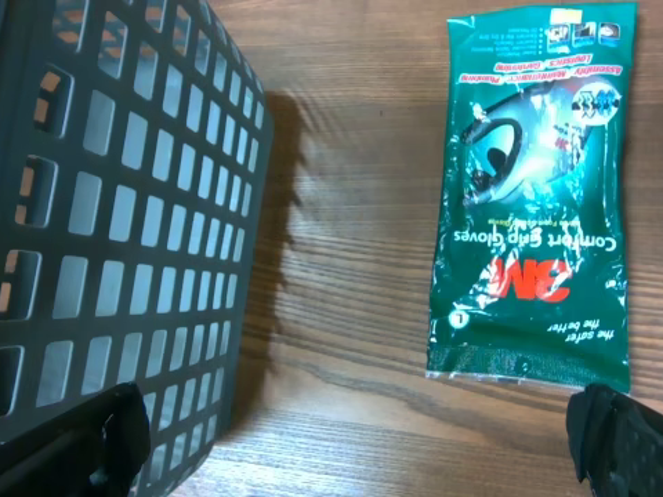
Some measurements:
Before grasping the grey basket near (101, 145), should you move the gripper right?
no
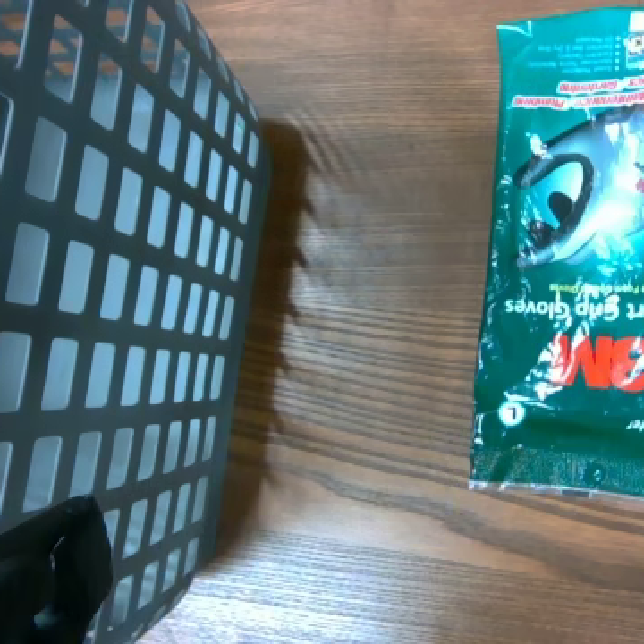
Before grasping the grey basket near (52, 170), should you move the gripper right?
no
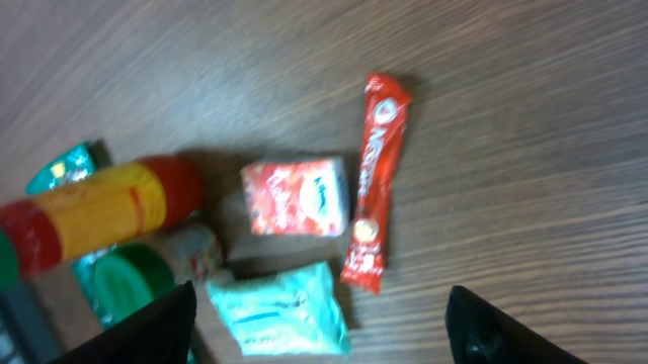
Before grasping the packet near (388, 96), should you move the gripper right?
yes
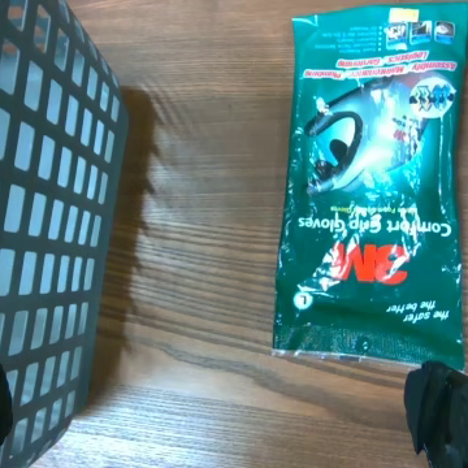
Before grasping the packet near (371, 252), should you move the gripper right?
yes
